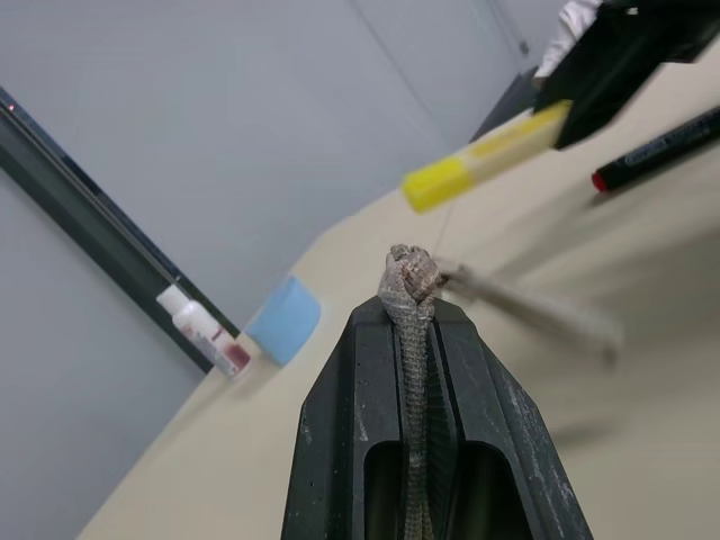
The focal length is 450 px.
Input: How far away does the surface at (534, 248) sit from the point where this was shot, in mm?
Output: Somewhere near 336 mm.
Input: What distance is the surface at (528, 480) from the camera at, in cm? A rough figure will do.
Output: Its depth is about 6 cm.
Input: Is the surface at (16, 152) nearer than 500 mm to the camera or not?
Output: Nope
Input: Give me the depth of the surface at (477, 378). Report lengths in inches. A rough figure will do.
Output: 3 in, roughly.
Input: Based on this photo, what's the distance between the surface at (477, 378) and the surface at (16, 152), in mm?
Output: Just about 970 mm.
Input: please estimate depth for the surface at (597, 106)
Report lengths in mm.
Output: It's roughly 187 mm from the lens.
